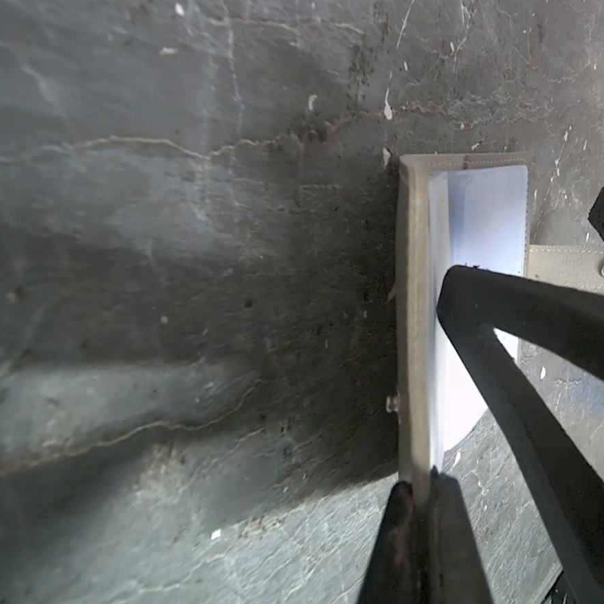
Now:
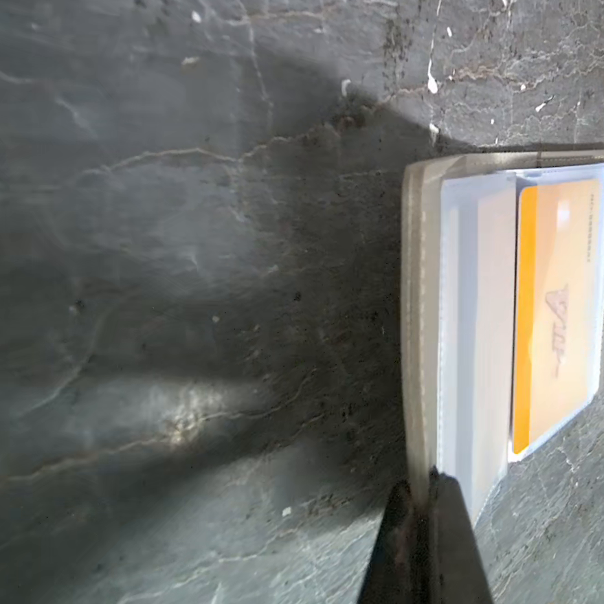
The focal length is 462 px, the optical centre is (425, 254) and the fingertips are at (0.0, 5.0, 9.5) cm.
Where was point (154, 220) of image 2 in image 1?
[113, 208]
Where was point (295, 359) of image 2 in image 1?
[241, 368]
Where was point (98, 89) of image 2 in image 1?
[70, 63]
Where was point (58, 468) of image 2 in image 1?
out of view
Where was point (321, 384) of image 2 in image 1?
[264, 396]
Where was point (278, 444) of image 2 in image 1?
[215, 459]
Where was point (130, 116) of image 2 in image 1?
[101, 96]
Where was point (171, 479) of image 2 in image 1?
[97, 497]
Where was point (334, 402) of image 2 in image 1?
[274, 415]
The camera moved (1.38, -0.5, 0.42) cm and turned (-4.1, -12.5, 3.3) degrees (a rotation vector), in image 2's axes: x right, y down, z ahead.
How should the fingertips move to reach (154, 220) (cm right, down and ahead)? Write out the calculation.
Match in image 1: (113, 208)
Lens distortion: small
Without the rotation = (113, 208) rotated by (4.1, 12.5, -3.3) degrees = (238, 195)
Shift in x = 238 − 154 = 84 px
Pixels from centre = 238 − 425 = -187 px
Depth = (focal length × move right − pixels from centre × move ahead) / shift = (462 × 1.38 − (-187) × 0.42) / 84 = (637.56 − (-78.54)) / 84 = 716.1 / 84 = 8.5 cm
Right of the camera = (x − centre x) × depth / focal length = (154 − 425) × 8.5 / 462 = -5.0 cm
Down from the camera = (y − centre y) × depth / focal length = (220 − 254) × 8.5 / 462 = -0.6 cm
Offset = (right, down, depth) − fingertips = (-5.0, -0.6, 8.5) − (0.0, 5.0, 9.5) = (-5.0, -5.6, -1.0) cm
Would closing now pinch that exact spot? no
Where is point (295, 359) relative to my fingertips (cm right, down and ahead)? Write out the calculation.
Match in image 1: (241, 368)
Lens distortion: small
Without the rotation = (241, 368) rotated by (4.1, 12.5, -3.3) degrees = (357, 335)
Shift in x = 357 − 295 = 62 px
Pixels from centre = 357 − 425 = -68 px
Depth = (focal length × move right − pixels from centre × move ahead) / shift = (462 × 1.38 − (-68) × 0.42) / 62 = (637.56 − (-28.56)) / 62 = 666.12 / 62 = 10.7 cm
Right of the camera ≈ -3.0 cm
Down from the camera ≈ 2.3 cm
Offset = (right, down, depth) − fingertips = (-3.0, 2.3, 10.7) − (0.0, 5.0, 9.5) = (-3.0, -2.7, 1.2) cm
Would closing now pinch that exact spot? no
